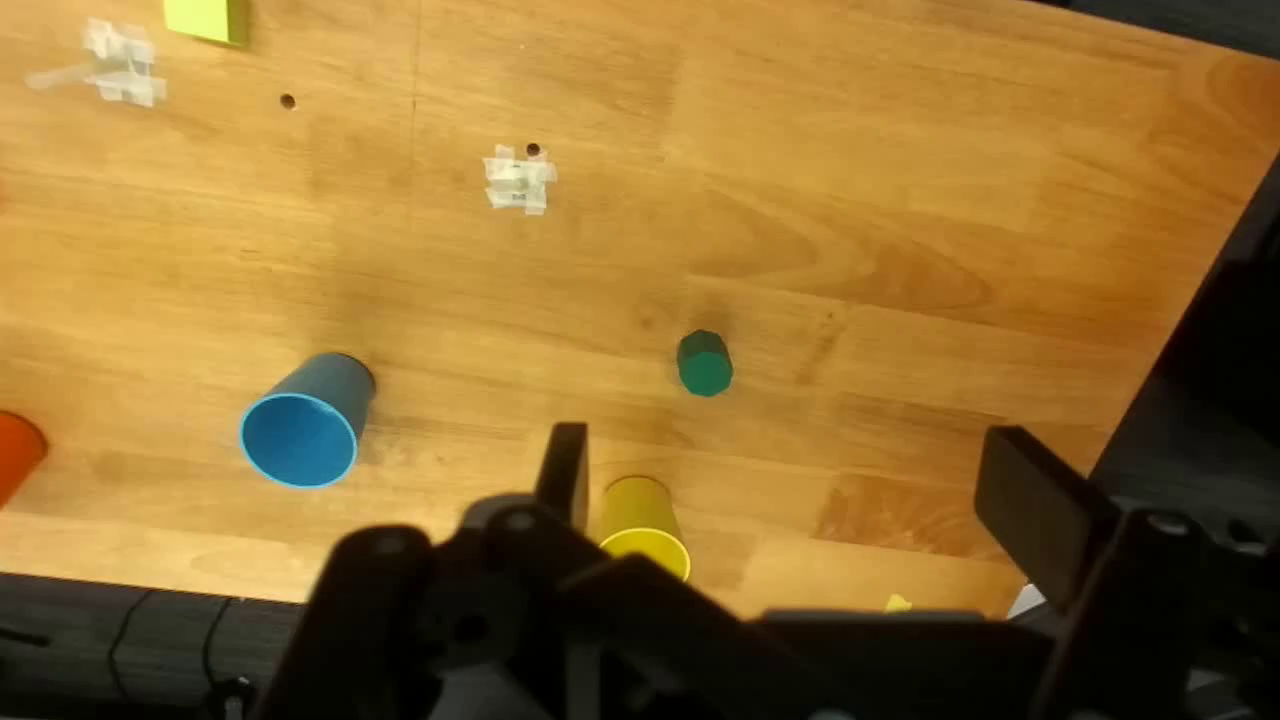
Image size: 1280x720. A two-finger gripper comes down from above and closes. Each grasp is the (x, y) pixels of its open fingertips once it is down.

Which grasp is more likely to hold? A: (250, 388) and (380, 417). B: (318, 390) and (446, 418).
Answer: A

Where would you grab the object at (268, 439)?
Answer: [[252, 387], [370, 450]]

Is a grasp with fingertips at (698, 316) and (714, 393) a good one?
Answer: Yes

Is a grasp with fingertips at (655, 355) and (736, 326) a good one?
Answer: Yes

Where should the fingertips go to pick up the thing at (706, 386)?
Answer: [[664, 366], [739, 347]]

